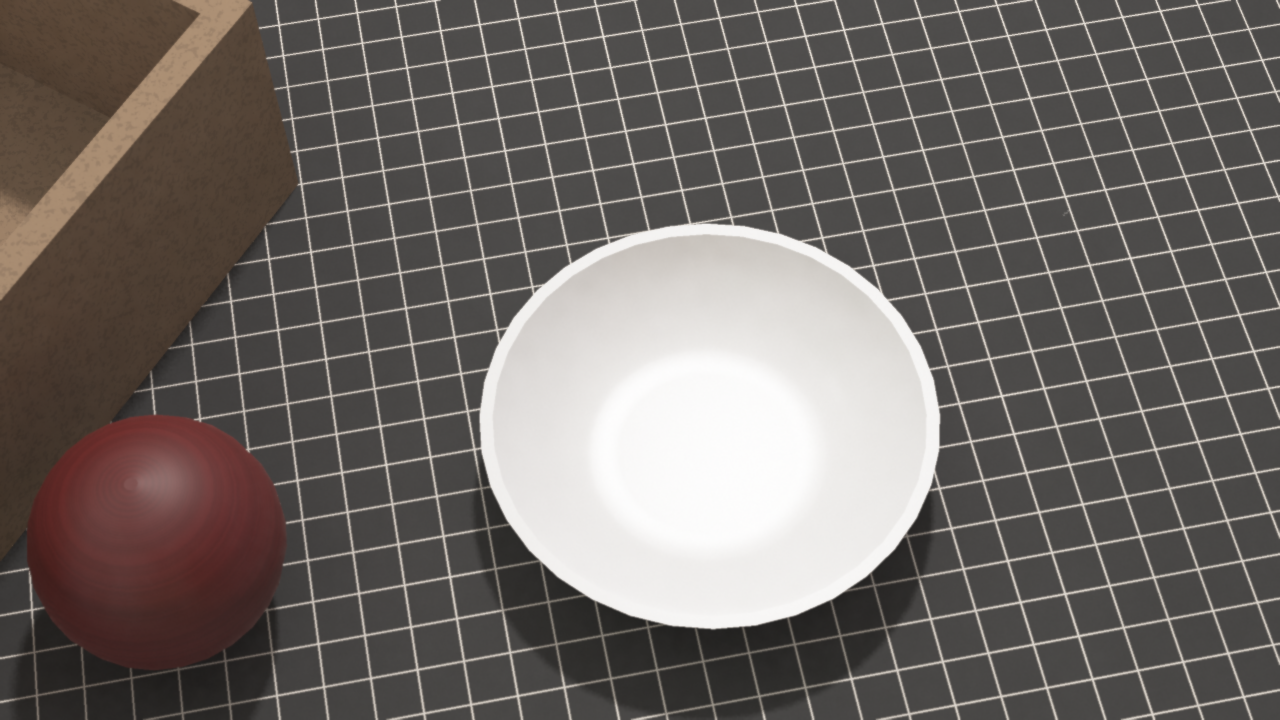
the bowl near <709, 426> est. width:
10.9 cm
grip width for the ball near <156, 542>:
5.6 cm
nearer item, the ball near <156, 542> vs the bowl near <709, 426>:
the ball
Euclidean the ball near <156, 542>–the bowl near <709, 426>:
14.2 cm
